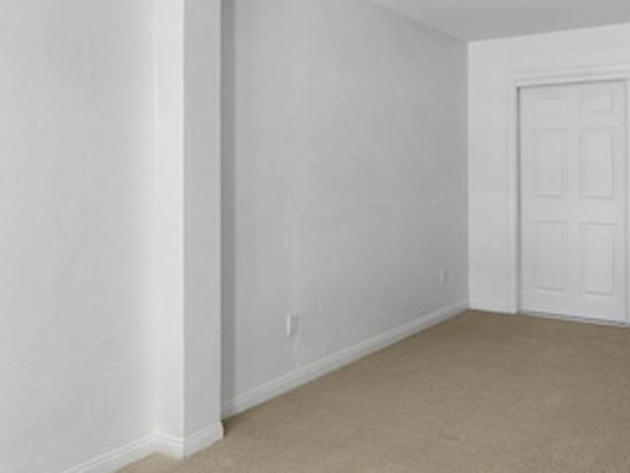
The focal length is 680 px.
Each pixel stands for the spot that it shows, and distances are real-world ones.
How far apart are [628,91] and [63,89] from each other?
433cm

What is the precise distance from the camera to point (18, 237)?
2.63 m

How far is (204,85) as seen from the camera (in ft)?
10.3

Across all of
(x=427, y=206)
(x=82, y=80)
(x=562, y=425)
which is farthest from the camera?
(x=427, y=206)

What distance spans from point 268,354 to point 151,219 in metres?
1.14

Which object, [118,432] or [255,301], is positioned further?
[255,301]

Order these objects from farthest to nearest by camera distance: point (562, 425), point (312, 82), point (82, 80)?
point (312, 82)
point (562, 425)
point (82, 80)

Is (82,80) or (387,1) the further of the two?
(387,1)

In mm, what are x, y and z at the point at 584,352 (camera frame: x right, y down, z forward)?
(1863, 791, 4663)

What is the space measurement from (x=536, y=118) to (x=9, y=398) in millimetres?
4586

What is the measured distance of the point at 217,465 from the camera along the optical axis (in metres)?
3.03

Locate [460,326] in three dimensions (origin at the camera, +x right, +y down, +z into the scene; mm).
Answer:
(1176, 706, 5455)

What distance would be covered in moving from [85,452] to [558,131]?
4.39 metres

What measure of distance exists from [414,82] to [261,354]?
8.11 feet

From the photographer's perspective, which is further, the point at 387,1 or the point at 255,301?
the point at 387,1

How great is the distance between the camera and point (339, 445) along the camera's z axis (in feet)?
10.5

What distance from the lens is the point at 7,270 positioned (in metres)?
2.60

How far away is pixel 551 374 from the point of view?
419 cm

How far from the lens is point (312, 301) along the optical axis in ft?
13.7

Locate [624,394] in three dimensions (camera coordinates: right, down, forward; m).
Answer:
(1.74, 0.88, 3.81)

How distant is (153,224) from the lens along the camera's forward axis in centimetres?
315

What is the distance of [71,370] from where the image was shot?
2853 mm

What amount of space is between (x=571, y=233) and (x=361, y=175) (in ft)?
7.13
